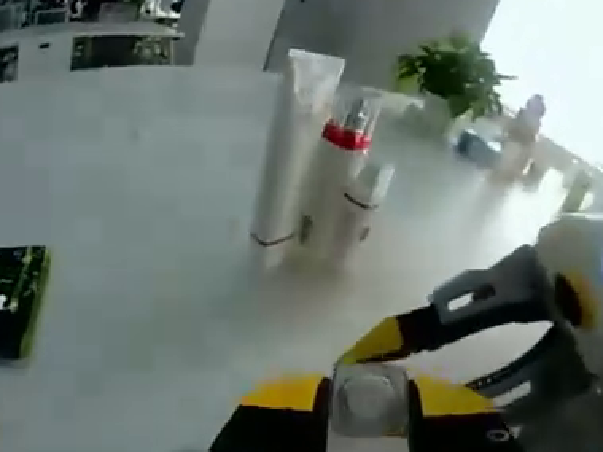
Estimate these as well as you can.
Estimate depth: the red collar at (346, 137). (Unit: centimeters) A rough figure will do. Answer: 27 centimeters
Estimate depth: the green potted plant at (451, 74). (Unit: centimeters) A rough figure will do. Answer: 87 centimeters
Estimate depth: the shorter white bottle at (365, 214). (Unit: centimeters) A rough figure will do. Answer: 28 centimeters
Estimate depth: point (212, 237). (Unit: centimeters) A rough figure will do. Answer: 33 centimeters
Estimate depth: point (206, 350). (Unit: centimeters) A rough figure will do. Answer: 22 centimeters
Estimate depth: the round white table at (136, 288). (Unit: centimeters) A rough figure will do. Answer: 25 centimeters
What is the distance between the camera and point (155, 295) (centimeters)? A rough figure will do. Answer: 25 centimeters
